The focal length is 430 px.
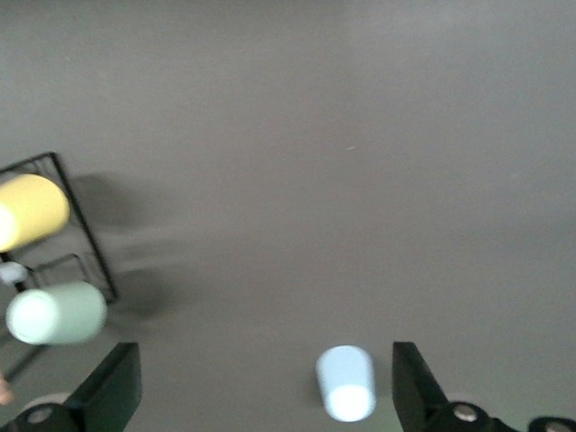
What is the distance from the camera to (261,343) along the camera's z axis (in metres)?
0.642

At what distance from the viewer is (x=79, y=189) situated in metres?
0.580

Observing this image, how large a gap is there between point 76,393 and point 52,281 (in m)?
0.573

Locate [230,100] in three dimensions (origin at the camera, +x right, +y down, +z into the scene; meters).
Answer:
(-0.074, -0.148, 0.548)

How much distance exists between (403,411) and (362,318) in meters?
0.508

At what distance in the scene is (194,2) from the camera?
516mm

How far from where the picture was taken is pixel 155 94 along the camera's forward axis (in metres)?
0.546

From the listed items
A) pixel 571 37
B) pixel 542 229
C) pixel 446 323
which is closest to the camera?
pixel 571 37

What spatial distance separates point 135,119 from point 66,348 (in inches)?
14.35

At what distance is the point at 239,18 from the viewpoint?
1.710 feet

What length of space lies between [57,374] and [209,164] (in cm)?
41.0

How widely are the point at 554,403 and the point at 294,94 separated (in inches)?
24.28

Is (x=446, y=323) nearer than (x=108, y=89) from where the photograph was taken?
No

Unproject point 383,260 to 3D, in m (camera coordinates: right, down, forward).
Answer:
(0.134, 0.062, 0.607)

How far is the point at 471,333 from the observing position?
638 millimetres

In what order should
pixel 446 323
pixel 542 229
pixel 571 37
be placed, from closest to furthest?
pixel 571 37, pixel 542 229, pixel 446 323

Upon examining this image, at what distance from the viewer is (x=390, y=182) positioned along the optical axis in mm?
576

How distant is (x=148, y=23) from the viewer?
1.715ft

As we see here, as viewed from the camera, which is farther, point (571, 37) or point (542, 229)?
point (542, 229)

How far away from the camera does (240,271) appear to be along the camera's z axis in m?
0.611

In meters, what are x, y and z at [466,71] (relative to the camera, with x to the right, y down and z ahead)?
(0.226, -0.183, 0.538)

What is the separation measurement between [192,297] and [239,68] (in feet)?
1.063
